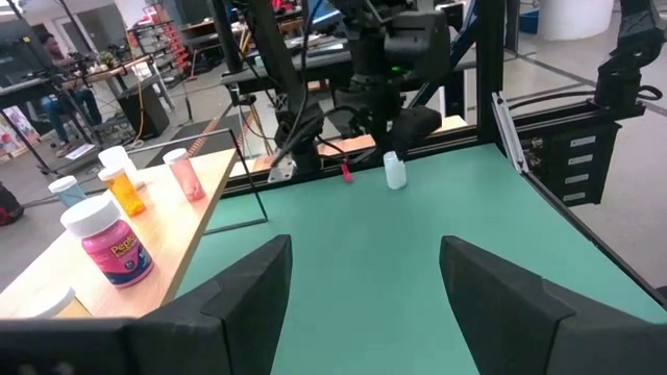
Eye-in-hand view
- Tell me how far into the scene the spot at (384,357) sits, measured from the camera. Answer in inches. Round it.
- 14 in
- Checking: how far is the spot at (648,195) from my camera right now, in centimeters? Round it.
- 144 cm
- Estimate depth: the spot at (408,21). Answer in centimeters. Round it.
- 41 cm
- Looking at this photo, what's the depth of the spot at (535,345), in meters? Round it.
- 0.06 m
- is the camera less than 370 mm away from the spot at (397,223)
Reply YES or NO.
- NO
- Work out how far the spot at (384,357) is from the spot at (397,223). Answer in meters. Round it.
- 0.22 m
